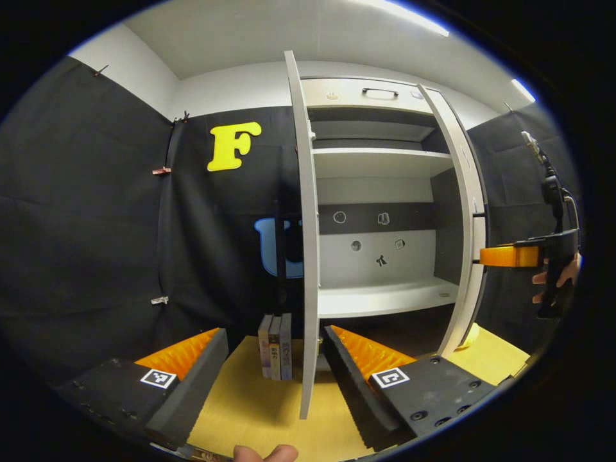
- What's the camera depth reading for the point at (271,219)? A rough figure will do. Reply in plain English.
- Around 99 cm.
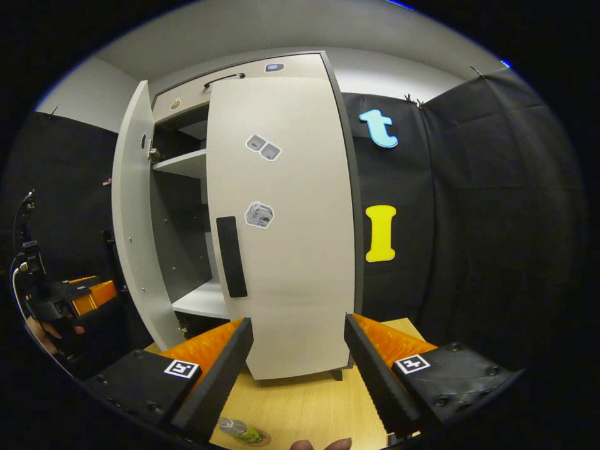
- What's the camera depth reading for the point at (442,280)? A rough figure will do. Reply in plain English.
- Around 87 cm.
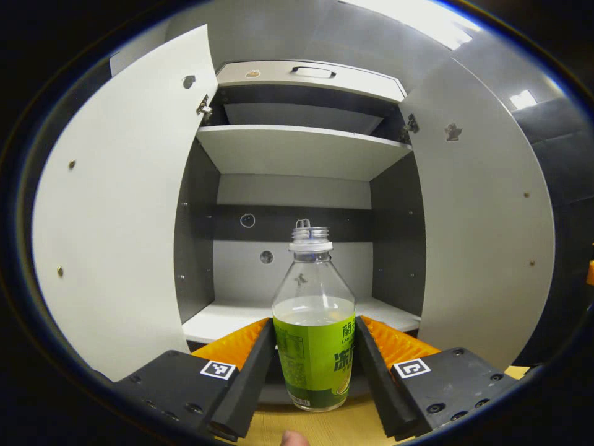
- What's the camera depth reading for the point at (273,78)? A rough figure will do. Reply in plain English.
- Around 36 cm.
